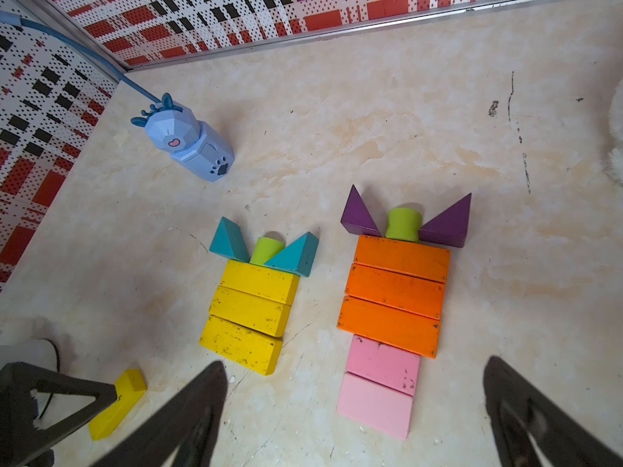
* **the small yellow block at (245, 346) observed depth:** 26 centimetres
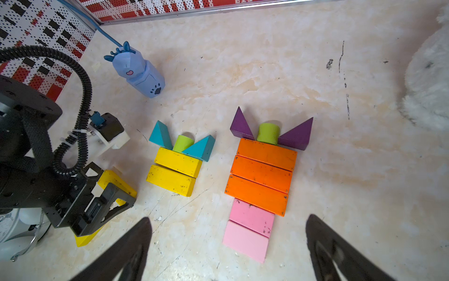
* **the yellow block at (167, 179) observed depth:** 28 centimetres
